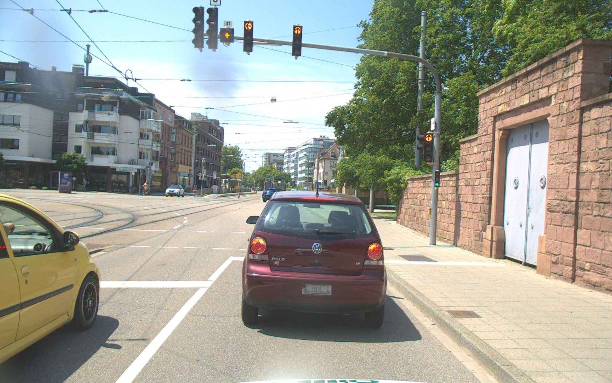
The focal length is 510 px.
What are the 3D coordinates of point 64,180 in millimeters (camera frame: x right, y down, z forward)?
(-28703, -829, 59882)

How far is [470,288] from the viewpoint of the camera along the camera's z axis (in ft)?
25.6

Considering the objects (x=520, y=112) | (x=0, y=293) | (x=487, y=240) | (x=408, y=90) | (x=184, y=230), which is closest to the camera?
(x=0, y=293)

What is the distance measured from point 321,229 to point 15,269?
296 cm

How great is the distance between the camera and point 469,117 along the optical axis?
2134cm

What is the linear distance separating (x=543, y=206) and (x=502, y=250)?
6.47 ft

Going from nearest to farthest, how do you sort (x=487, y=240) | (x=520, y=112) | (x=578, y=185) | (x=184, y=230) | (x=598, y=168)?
(x=598, y=168) → (x=578, y=185) → (x=520, y=112) → (x=487, y=240) → (x=184, y=230)

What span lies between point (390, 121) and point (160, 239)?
16.6 meters

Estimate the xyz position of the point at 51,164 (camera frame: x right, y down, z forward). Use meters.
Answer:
(-35.24, -3.07, 69.79)

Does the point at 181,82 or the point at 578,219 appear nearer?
the point at 578,219

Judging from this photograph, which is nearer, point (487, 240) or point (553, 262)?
point (553, 262)

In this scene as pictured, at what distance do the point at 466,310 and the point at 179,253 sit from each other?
6.96m

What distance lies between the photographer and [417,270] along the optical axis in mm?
9595

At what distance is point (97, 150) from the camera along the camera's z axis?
2765 inches

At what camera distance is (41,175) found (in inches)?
2668

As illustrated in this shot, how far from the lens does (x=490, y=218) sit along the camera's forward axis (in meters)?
12.4

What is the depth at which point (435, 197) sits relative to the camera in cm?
1513

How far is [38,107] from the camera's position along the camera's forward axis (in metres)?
65.7

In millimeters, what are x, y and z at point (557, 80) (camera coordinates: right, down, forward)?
(4482, -1864, 9381)

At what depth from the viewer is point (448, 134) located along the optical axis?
2222 cm

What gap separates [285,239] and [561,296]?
14.0 ft

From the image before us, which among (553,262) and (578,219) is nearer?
(578,219)

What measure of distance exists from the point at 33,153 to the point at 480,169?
215ft
